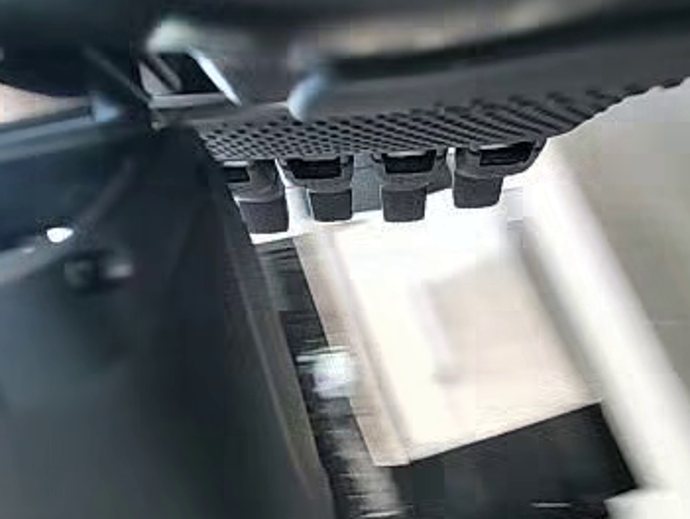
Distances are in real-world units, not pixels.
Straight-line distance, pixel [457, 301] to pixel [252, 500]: 64.3 cm.
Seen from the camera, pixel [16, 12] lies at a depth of 4.7 cm.
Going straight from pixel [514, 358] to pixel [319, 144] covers 63.0 cm.
